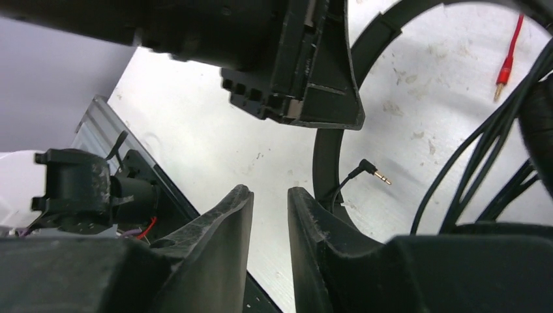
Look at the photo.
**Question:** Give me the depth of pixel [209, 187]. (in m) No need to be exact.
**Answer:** 0.37 metres.

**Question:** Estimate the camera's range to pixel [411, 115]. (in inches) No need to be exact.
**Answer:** 10 inches.

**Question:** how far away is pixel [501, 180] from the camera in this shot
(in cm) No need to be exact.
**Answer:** 22 centimetres.

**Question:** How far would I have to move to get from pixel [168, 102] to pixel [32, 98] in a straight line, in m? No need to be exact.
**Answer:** 0.27 metres.

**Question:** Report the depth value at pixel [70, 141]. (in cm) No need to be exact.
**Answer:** 58 centimetres.

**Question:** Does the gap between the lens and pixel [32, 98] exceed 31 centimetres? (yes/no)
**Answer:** Yes.

